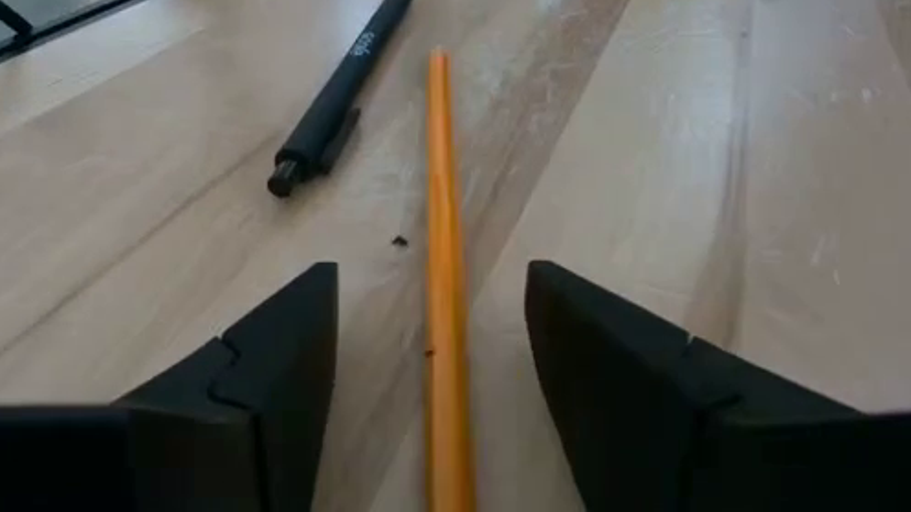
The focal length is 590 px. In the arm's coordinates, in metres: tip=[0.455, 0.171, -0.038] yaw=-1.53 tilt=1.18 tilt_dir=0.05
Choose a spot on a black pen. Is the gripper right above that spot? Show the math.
Black pen: at (307, 155)
Going straight down, the gripper lands at: (428, 307)
Gap right in the image ≈ -0.027 m
Gap up in the image ≈ 0.049 m
Image right, in the arm's axes = (cos(yaw), sin(yaw)) = (cos(-1.53), sin(-1.53)) = (0.041, -0.999)
Image up, in the arm's axes = (-sin(yaw), cos(yaw)) = (0.999, 0.041)
Move = gap right · image right + gap up · image up = -0.027 · (0.041, -0.999) + 0.049 · (0.999, 0.041) = (0.048, 0.029) m
Target = tip + move = (0.455, 0.171) + (0.048, 0.029) = (0.503, 0.200) m
Distance to move = √(0.048² + 0.029²) = 0.056 m
Lined up (within 0.02 m)? 0.056 ≥ 0.02, so no
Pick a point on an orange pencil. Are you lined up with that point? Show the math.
Orange pencil: at (450, 437)
Going straight down, the gripper lands at: (428, 307)
Gap right in the image ≈ 0.002 m
Gap up in the image ≈ -0.025 m
Image right, in the arm's axes = (cos(yaw), sin(yaw)) = (cos(-1.53), sin(-1.53)) = (0.041, -0.999)
Image up, in the arm's axes = (-sin(yaw), cos(yaw)) = (0.999, 0.041)
Move = gap right · image right + gap up · image up = 0.002 · (0.041, -0.999) + (-0.025) · (0.999, 0.041) = (-0.025, -0.003) m
Target = tip + move = (0.455, 0.171) + (-0.025, -0.003) = (0.430, 0.168) m
Distance to move = √((-0.025)² + (-0.003)²) = 0.025 m
Lined up (within 0.02 m)? 0.025 ≥ 0.02, so no
